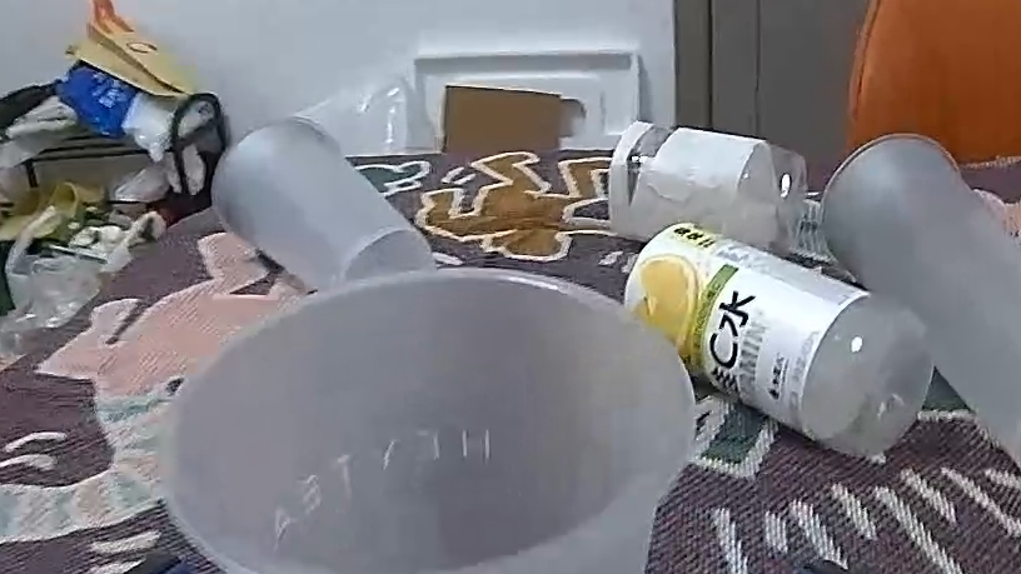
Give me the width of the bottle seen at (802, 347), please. Around 6.0 cm.
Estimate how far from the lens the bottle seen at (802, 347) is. Around 33.7 cm.
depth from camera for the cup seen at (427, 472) Around 19.0 cm.
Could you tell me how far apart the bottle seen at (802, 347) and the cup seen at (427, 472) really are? Around 19.9 cm.
